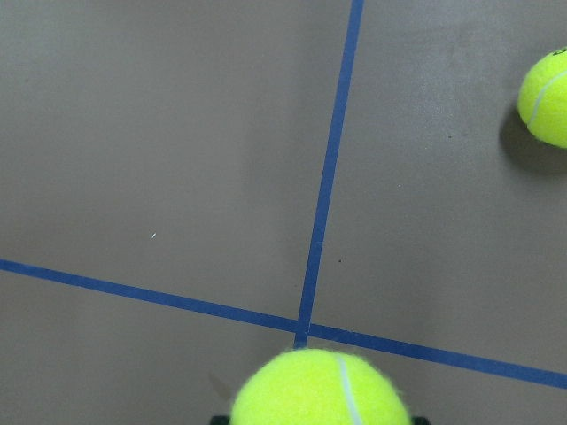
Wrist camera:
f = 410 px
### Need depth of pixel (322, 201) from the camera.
Approximately 339 mm.

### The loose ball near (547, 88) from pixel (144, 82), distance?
Approximately 331 mm.

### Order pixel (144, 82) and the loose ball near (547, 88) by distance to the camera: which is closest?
The loose ball near (547, 88).

